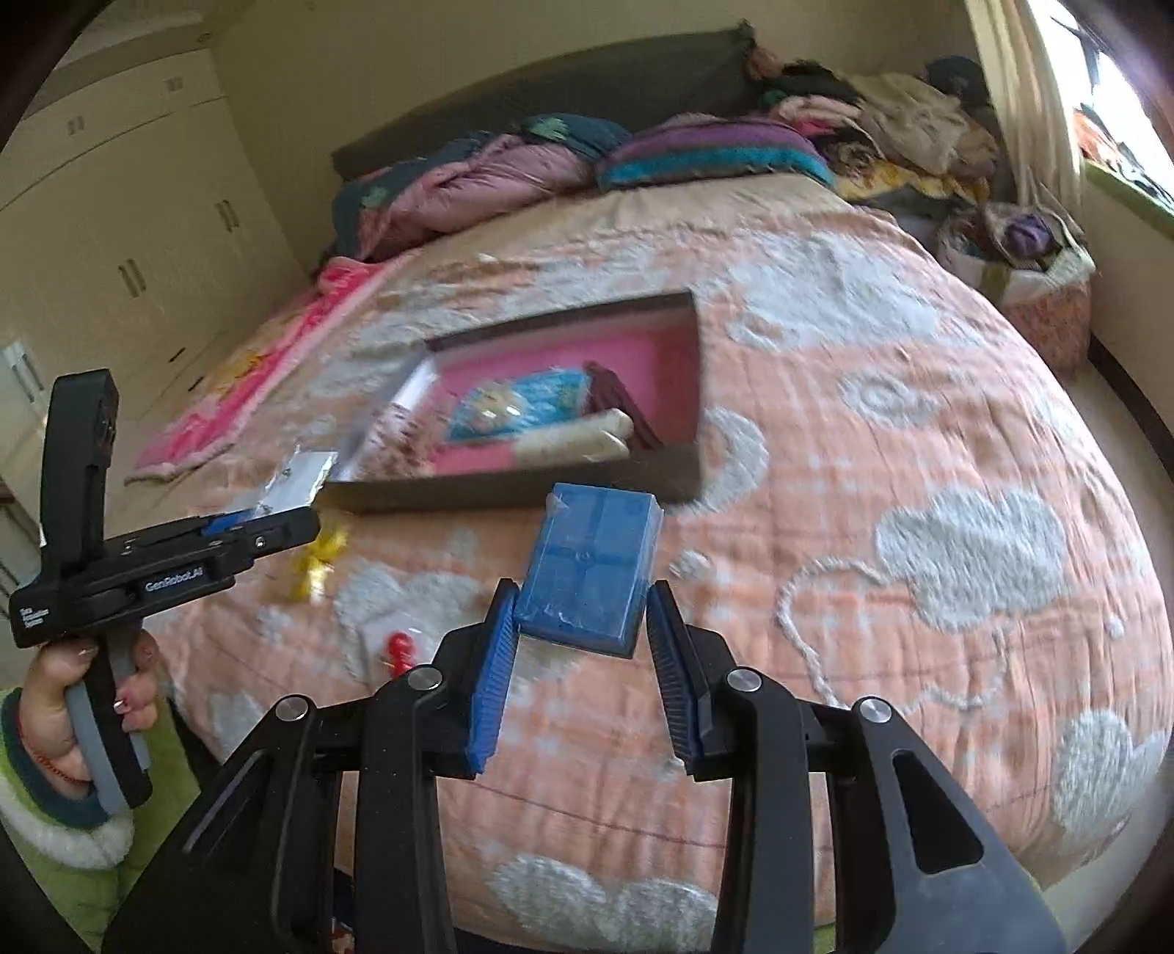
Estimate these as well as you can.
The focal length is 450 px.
- the small blue box depth (from camera): 4.4 in
- object width the small blue box: 1.2 in
